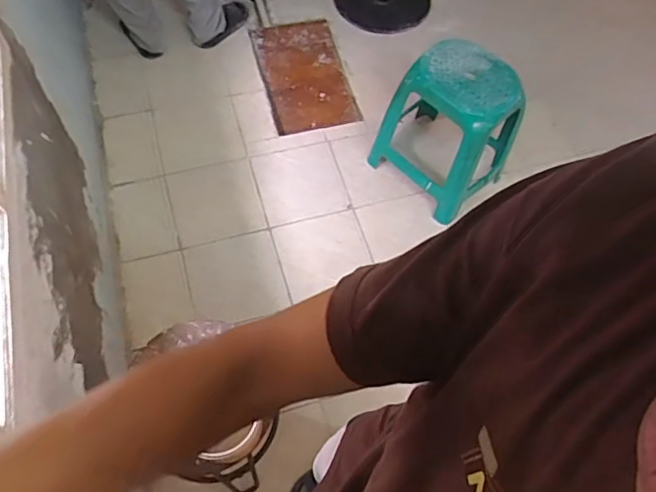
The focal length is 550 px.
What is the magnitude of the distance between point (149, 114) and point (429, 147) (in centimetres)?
101.3

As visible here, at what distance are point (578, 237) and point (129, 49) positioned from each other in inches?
83.66

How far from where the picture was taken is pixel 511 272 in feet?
0.95

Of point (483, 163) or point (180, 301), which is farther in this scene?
point (483, 163)

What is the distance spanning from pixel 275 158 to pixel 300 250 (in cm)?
38.4

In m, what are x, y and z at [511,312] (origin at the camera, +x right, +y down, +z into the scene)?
(0.095, 0.035, 0.286)

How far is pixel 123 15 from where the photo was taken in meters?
1.99

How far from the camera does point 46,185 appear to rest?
4.156 feet

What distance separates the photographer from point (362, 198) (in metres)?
1.94

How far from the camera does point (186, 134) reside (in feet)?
6.49

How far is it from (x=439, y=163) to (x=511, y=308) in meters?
1.73

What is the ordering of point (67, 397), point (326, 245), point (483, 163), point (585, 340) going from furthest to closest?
1. point (483, 163)
2. point (326, 245)
3. point (67, 397)
4. point (585, 340)

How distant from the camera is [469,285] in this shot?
0.993 feet

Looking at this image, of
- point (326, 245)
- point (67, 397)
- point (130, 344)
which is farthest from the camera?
point (326, 245)

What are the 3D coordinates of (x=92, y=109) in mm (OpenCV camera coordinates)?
(-798, -461, 1863)

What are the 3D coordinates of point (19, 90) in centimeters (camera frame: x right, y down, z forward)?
(-70.6, -35.7, 125.9)

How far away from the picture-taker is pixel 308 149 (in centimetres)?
202.4

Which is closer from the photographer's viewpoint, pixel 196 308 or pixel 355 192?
pixel 196 308

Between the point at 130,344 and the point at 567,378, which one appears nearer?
the point at 567,378

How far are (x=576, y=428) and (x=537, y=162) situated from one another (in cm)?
232.9

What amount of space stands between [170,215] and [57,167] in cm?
47.2

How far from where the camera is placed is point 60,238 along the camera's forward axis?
1.23 meters

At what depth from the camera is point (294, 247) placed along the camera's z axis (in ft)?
6.03
